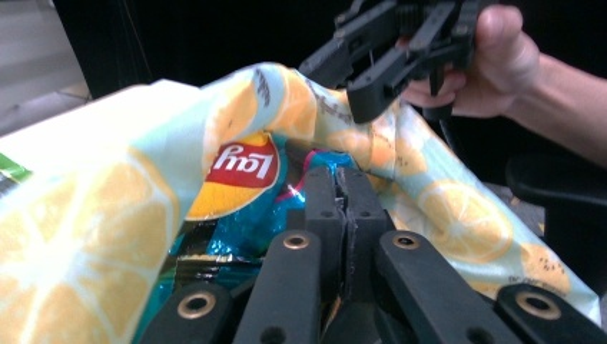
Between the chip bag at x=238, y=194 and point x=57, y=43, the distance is 1880 millimeters.
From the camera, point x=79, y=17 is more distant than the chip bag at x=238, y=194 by 978 millimeters.
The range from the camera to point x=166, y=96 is 521 millimeters.
